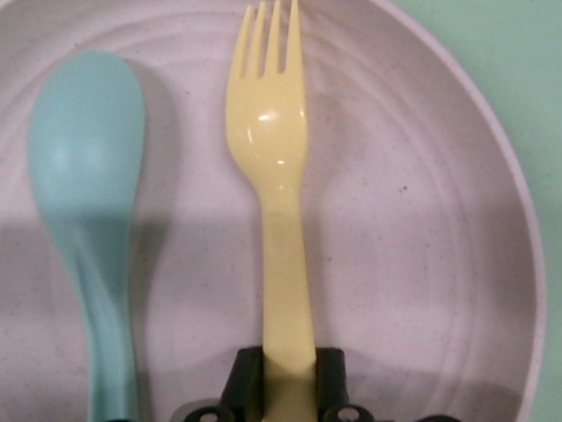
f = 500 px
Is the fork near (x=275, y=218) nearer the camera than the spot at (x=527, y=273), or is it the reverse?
The spot at (x=527, y=273).
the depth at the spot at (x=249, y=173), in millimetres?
151 mm.
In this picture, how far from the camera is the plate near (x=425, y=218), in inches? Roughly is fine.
6 in.
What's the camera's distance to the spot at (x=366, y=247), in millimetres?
155 mm.
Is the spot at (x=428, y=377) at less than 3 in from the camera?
No.
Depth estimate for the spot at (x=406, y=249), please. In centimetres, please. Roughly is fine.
15 cm.
